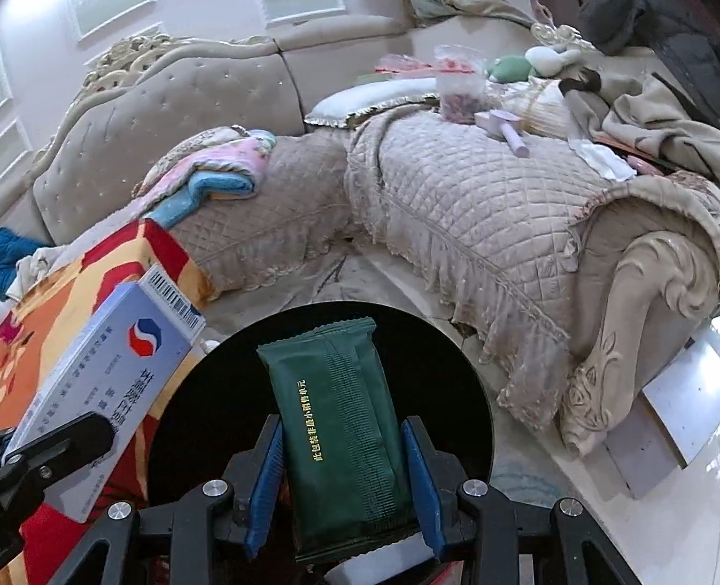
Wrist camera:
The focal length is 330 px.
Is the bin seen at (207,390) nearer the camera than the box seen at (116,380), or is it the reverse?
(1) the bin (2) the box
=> (2) the box
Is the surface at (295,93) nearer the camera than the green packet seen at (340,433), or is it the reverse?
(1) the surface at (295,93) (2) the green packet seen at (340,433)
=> (2) the green packet seen at (340,433)
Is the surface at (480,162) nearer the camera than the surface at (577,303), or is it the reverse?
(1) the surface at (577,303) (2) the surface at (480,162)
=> (1) the surface at (577,303)
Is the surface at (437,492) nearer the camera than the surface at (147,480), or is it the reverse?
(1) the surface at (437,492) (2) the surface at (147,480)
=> (1) the surface at (437,492)
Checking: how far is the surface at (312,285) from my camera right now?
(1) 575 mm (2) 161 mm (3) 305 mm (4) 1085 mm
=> (4) 1085 mm
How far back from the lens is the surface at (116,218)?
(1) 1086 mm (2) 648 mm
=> (1) 1086 mm
